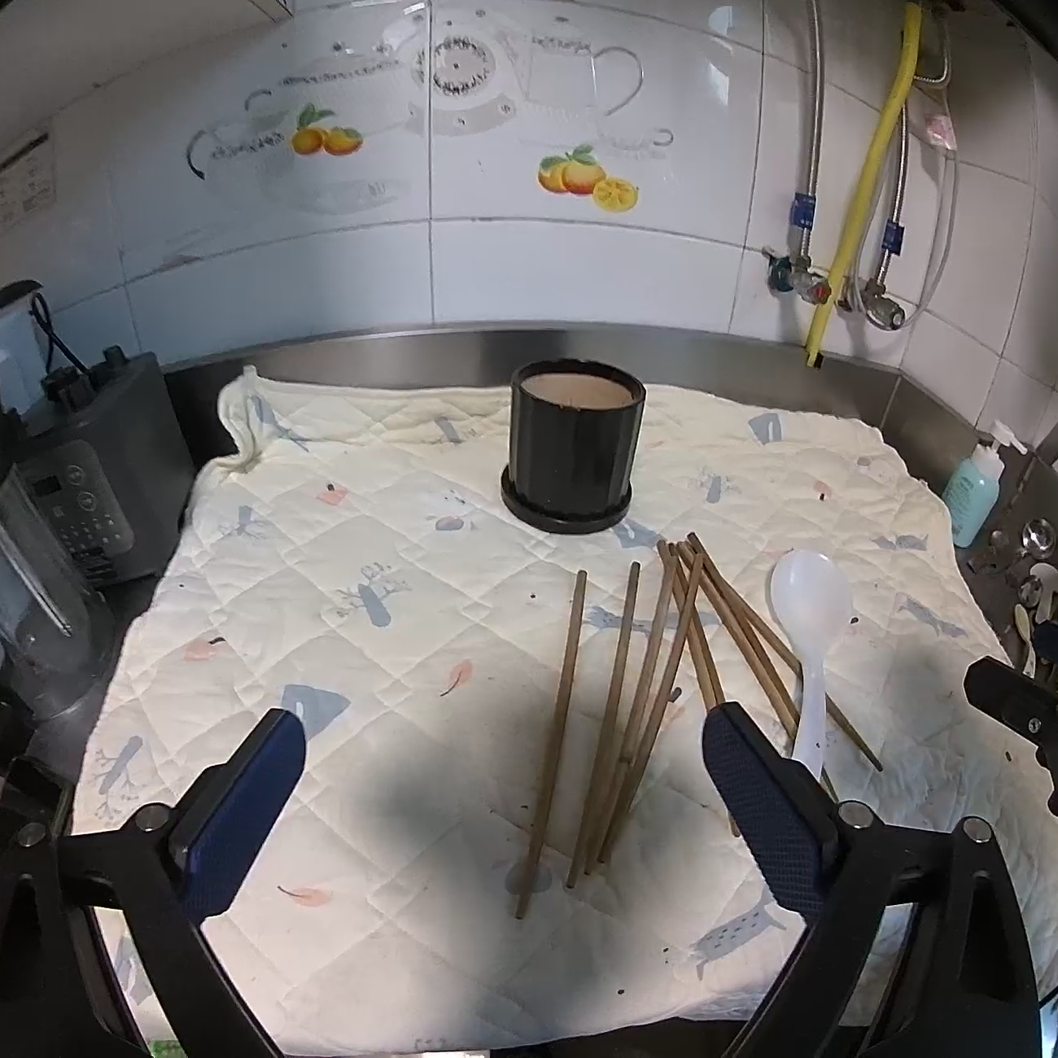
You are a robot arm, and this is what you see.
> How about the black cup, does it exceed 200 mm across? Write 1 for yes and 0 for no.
0
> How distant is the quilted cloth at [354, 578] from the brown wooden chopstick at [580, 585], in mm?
Approx. 165 mm
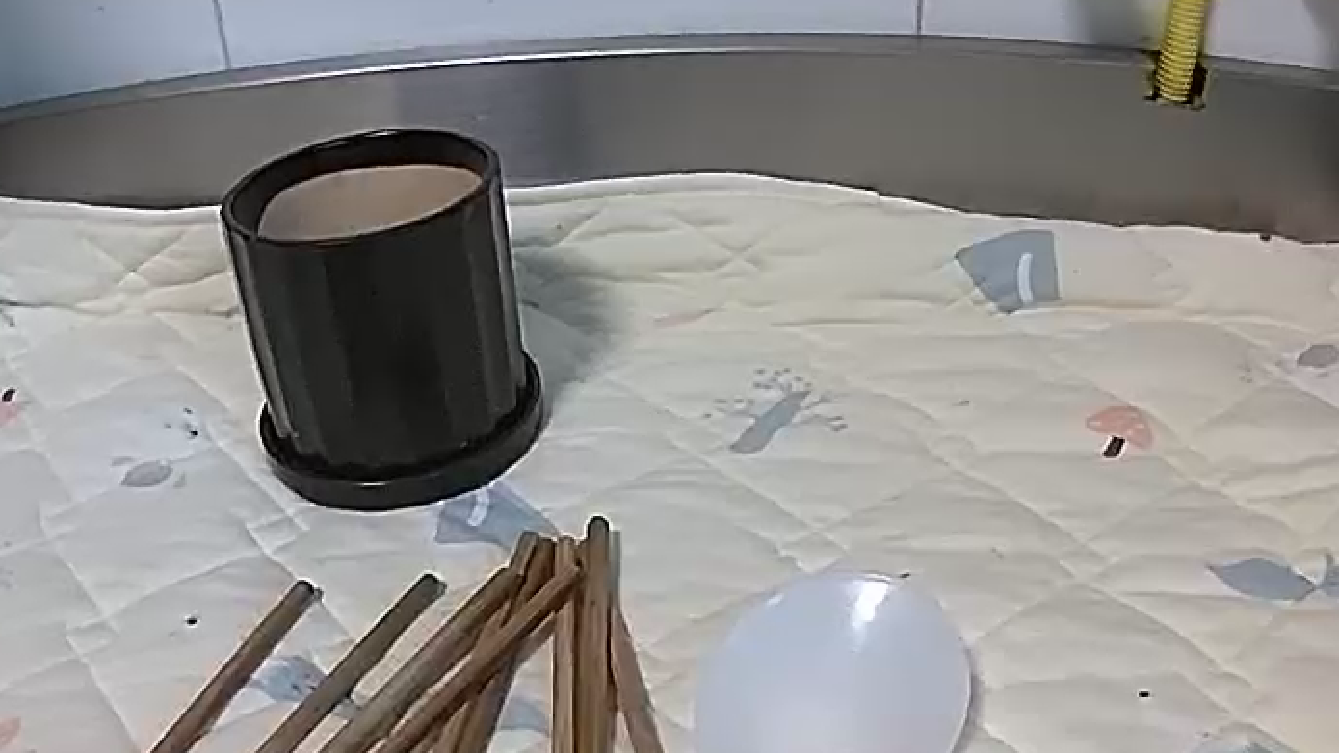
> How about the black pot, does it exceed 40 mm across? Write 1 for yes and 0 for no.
1
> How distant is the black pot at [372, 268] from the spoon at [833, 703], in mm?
Approx. 203 mm
